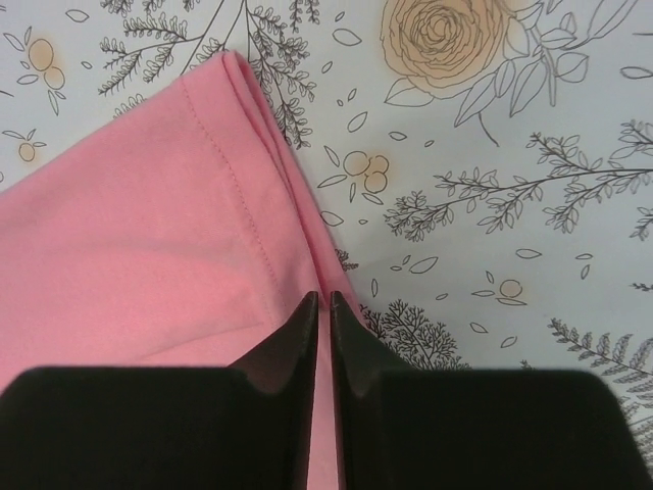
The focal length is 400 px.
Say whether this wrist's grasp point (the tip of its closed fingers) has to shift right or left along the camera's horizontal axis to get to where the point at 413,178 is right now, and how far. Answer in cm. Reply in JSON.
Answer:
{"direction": "right", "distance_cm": 3.2}

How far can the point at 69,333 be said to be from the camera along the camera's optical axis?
19.4 centimetres

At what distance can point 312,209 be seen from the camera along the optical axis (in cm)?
15.1

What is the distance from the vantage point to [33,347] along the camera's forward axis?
203 mm

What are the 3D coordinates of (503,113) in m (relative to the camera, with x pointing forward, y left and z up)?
(0.129, -0.057, 0.044)

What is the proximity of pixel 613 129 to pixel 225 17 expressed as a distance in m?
0.134

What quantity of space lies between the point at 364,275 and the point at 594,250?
7.9 cm

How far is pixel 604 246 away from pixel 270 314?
125mm

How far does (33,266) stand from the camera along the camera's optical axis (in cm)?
18.7

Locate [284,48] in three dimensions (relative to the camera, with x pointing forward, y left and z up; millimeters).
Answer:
(139, 15, 70)

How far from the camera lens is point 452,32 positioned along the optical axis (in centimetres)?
12.6

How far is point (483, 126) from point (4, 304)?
0.765 ft

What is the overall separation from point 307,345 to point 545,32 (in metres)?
0.117

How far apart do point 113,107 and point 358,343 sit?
0.139 meters

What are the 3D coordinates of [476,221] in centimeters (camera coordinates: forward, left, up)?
(14.0, -5.3, 1.0)

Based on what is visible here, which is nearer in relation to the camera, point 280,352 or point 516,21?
point 280,352

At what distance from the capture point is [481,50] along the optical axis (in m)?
0.126

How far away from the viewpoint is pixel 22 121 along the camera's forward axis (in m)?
0.172

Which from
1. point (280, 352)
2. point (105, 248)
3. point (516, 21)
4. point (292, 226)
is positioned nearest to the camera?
point (280, 352)

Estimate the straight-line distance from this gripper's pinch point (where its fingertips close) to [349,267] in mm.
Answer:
17

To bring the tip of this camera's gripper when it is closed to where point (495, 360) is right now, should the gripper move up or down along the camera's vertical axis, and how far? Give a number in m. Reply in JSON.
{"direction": "down", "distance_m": 0.024}

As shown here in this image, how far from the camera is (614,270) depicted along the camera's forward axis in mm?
134

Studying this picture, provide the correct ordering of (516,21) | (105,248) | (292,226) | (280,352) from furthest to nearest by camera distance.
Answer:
(105,248) > (292,226) > (516,21) > (280,352)

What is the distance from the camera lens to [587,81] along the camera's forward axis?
12.2cm

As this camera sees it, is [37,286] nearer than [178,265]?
No

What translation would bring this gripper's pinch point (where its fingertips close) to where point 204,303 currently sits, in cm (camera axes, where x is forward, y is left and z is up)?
(2.3, 5.1, -0.4)

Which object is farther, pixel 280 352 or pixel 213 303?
pixel 213 303
